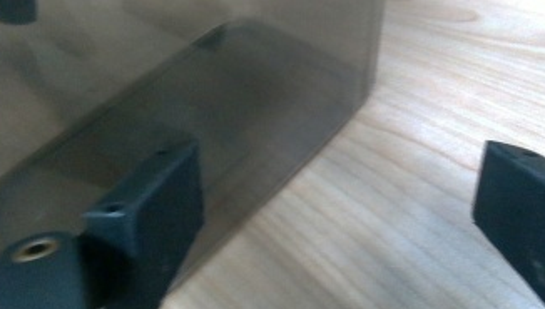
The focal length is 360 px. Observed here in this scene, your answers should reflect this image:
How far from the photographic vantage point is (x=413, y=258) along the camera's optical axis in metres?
0.13

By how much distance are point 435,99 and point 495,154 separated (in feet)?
0.30

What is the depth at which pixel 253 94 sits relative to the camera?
0.397 feet

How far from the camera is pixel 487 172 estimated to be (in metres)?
0.09

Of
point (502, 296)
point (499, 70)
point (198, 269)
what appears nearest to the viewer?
point (502, 296)

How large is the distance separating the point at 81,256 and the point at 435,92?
161 mm

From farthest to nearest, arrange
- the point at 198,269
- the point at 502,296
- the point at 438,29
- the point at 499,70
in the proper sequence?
the point at 438,29 > the point at 499,70 > the point at 198,269 > the point at 502,296

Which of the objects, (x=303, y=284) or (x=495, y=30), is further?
(x=495, y=30)

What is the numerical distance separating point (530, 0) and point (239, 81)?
0.616 ft

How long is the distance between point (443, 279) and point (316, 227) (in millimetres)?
49

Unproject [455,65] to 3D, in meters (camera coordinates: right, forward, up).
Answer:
(0.093, 0.177, 0.045)

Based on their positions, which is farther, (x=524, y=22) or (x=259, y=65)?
(x=524, y=22)

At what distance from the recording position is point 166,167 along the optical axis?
8.0 cm

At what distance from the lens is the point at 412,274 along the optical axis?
0.12 m

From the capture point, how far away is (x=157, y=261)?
0.07 metres

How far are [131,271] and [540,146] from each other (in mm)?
157

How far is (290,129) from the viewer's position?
14.4 centimetres

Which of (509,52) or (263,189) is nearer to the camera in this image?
(263,189)

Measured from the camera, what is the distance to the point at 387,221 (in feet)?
0.46

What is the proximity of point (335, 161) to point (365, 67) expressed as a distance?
0.04 meters

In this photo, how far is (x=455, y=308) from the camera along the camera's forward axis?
116 mm

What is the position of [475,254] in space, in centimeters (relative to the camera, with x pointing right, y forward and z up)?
(7.2, 12.4, -3.6)

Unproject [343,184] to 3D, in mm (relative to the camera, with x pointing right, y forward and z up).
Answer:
(30, 152, -13)
